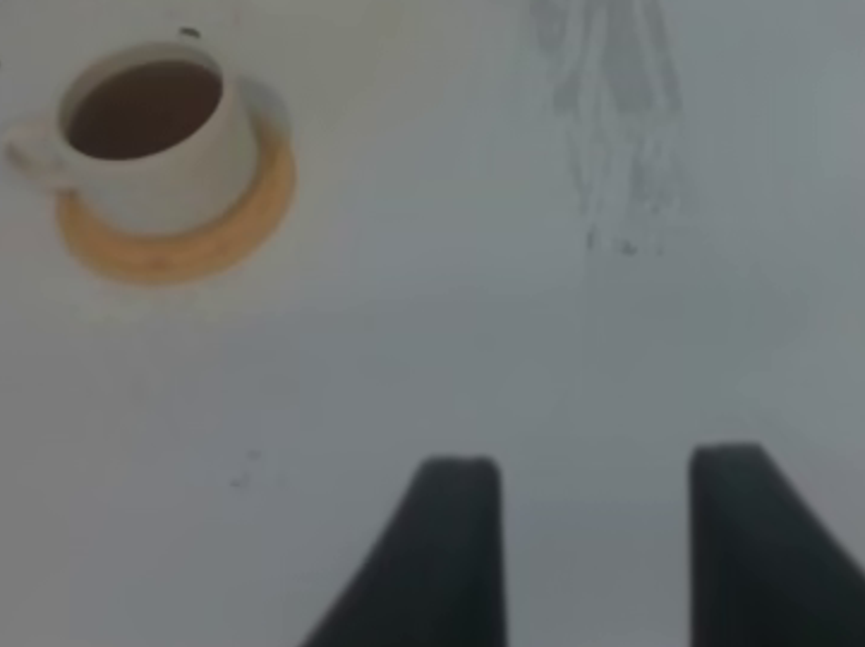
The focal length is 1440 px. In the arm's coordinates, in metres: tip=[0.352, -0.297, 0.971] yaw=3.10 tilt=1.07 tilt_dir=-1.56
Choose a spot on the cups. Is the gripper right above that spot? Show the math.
Cups: at (147, 137)
Where the gripper would land: below the picture
Error right in the picture: about -0.133 m
Error up in the picture: about 0.218 m
Picture right, in the arm's axes = (cos(yaw), sin(yaw)) = (cos(3.10), sin(3.10)) = (-0.999, 0.042)
Picture up, in the arm's axes = (-sin(yaw), cos(yaw)) = (-0.042, -0.999)
Move = error right * picture right + error up * picture up = -0.133 * (-0.999, 0.042) + 0.218 * (-0.042, -0.999) = (0.124, -0.223) m
Goal = tip + move = (0.352, -0.297) + (0.124, -0.223) = (0.476, -0.520) m
Distance to move = sqrt(0.124^2 + (-0.223)^2) = 0.255 m
Lined up (within 0.02 m)? 0.255 >= 0.02, so no
